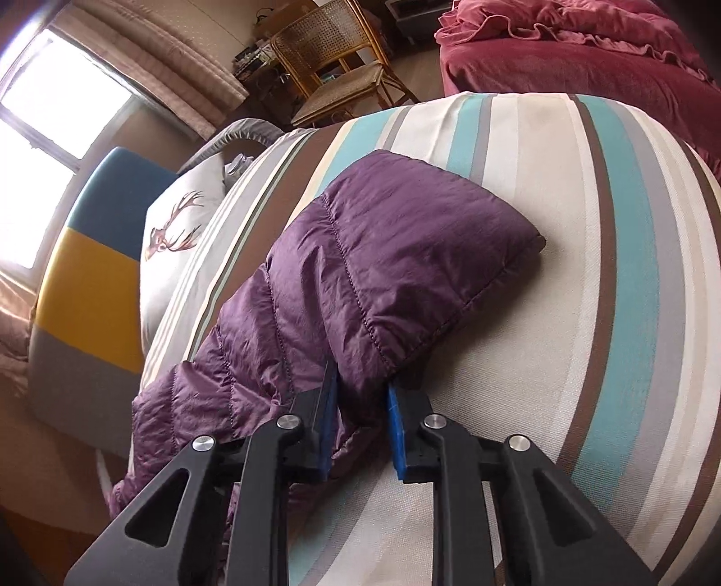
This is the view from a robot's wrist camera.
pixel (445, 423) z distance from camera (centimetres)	7.4
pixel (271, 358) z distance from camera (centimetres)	12.9
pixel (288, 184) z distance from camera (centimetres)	22.3
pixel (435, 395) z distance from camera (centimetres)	10.5
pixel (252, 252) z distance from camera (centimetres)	21.0
